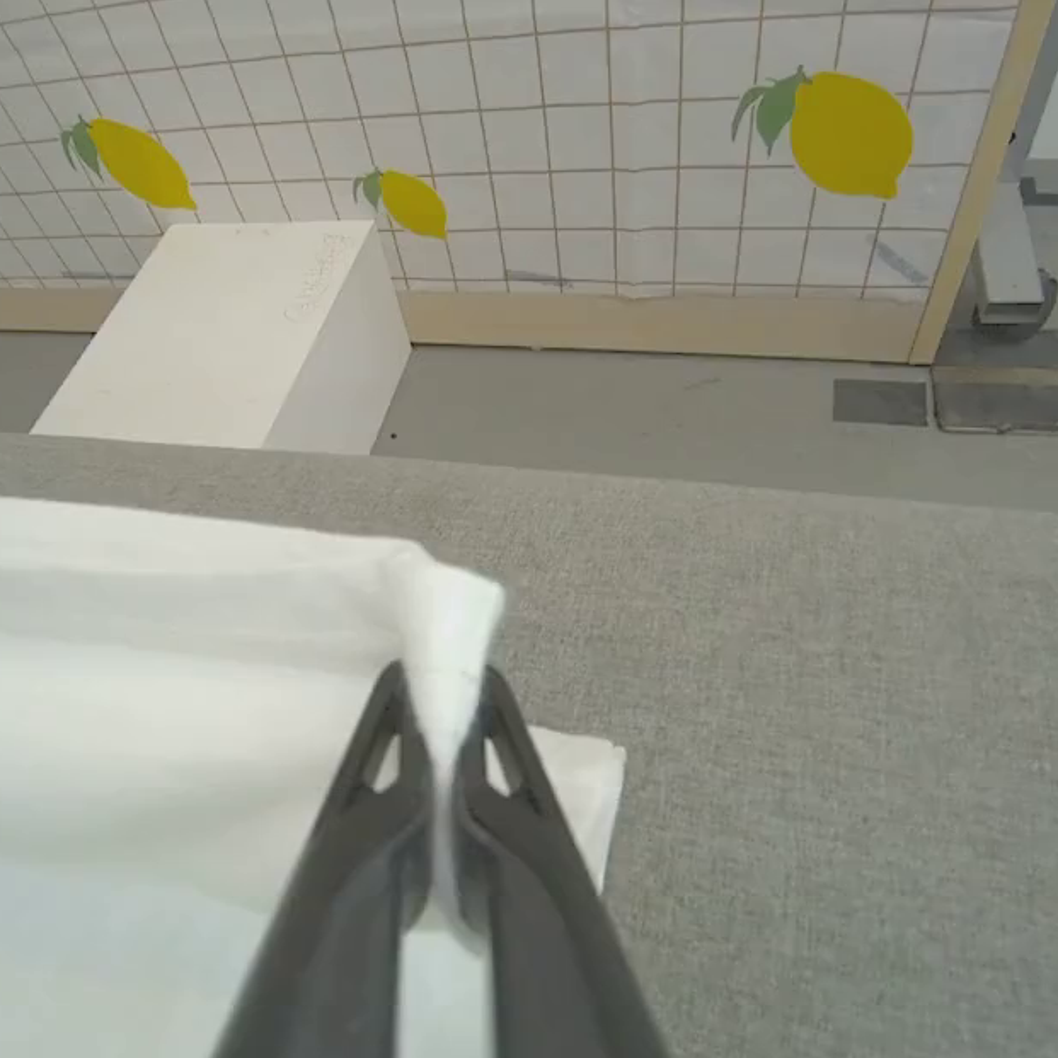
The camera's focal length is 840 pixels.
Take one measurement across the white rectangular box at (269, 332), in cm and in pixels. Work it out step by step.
Real span ≈ 27.7 cm
Edge pixels: (105, 323), (408, 340)
Span in the image = √((408 - 105)² + (340 - 323)²) = 303 px
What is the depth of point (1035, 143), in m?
0.691
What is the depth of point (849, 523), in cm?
23.7
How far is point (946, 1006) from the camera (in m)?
0.165
